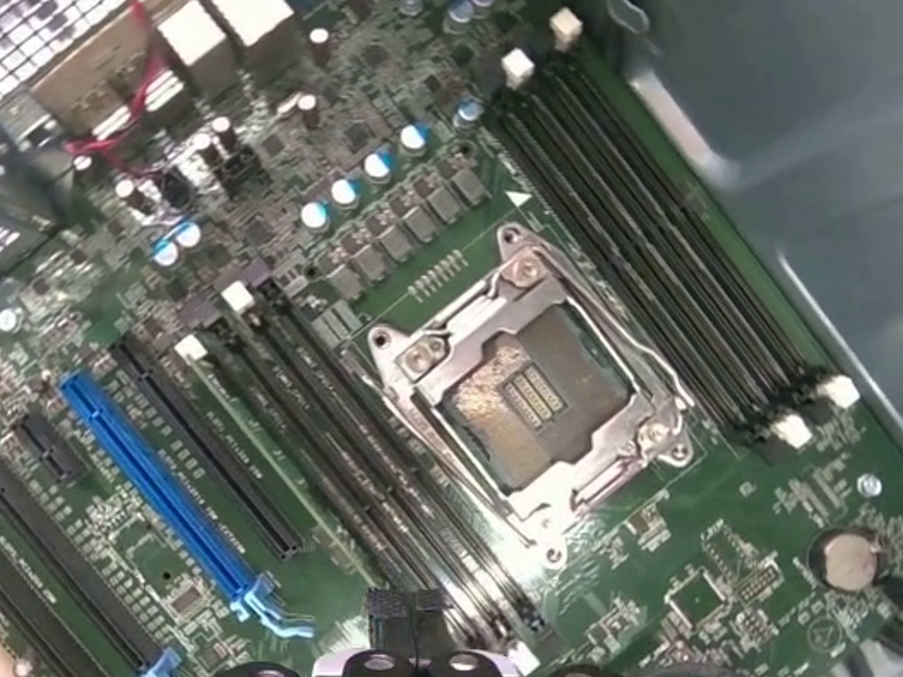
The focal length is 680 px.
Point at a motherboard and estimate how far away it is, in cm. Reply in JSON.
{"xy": [398, 314], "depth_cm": 22.8}
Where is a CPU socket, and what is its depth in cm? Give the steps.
Pixel: (538, 396)
Opposite edges: (448, 468), (618, 315)
Apparent span = √((618 − 448)² + (468 − 315)²) = 229 px
Real span ≈ 7.6 cm
Distance = focal length × real span / apparent span = 680 × 7.6 / 229 = 22.6 cm
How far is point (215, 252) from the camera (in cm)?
22.5
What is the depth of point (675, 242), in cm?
22.6
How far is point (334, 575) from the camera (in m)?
0.230
